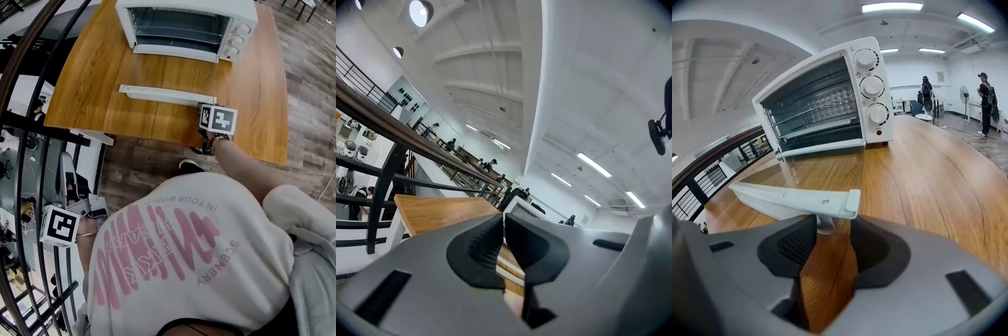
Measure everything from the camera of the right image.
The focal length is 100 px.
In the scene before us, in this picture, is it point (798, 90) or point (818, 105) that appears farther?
point (818, 105)

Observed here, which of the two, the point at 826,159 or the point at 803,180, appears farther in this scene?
the point at 826,159

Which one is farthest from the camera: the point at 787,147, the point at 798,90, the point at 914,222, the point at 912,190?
the point at 787,147

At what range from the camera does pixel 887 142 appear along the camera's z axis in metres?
0.270

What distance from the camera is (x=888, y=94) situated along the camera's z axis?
0.566 feet

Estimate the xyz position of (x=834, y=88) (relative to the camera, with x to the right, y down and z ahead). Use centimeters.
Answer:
(-1.8, -34.8, 36.8)

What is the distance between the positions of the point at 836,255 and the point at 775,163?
41.5cm

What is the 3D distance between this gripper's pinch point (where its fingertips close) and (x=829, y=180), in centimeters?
8.9

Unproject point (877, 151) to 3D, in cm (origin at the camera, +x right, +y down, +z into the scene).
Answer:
(9.8, -4.3, 25.0)

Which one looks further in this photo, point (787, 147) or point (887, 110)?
point (787, 147)

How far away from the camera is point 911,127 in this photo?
0.370m

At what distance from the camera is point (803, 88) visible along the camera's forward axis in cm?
27.3

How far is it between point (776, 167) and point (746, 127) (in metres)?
6.771

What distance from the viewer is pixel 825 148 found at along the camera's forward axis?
28.0 cm

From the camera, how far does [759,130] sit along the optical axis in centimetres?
60.7

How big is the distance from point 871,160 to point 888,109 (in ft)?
0.396

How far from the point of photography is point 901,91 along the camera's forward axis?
3.556 m

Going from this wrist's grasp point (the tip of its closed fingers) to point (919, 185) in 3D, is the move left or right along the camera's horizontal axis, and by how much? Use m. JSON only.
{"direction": "right", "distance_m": 0.138}

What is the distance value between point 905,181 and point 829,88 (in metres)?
0.452

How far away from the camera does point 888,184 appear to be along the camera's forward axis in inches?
5.89

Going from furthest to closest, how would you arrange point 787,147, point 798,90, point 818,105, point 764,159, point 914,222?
point 764,159 > point 818,105 > point 787,147 > point 798,90 > point 914,222

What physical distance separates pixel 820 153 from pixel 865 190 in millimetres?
213

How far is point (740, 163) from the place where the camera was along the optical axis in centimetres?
444.9

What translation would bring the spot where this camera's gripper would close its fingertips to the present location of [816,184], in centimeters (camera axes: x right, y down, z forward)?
(-3.0, -2.1, 8.3)

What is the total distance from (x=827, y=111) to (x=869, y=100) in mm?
308

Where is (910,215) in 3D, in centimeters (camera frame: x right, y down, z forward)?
(8.4, 5.5, 9.8)

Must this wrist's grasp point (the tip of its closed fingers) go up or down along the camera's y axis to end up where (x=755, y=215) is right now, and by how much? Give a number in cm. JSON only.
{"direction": "down", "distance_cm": 3.5}
